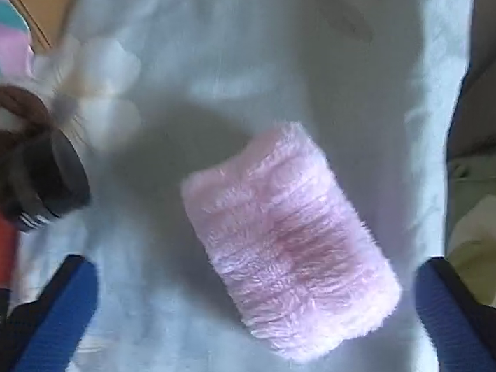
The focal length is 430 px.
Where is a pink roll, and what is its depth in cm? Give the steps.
Position in the image: (306, 274)
Edge pixels: (226, 286), (354, 209)
Size in the image = sqrt((354 - 226)**2 + (286 - 209)**2) = 149 px
Actual size ~ 4.9 cm
Depth = focal length * actual size / size in the image = 430 * 4.9 / 149 = 14.1 cm
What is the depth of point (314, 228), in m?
0.13
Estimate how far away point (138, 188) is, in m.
0.17
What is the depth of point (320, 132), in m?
0.18
